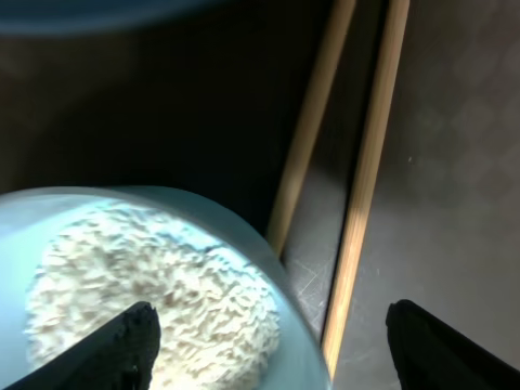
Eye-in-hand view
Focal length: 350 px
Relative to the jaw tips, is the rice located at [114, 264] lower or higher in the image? Higher.
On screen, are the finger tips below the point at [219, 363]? No.
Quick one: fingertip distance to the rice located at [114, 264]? 0.064m.
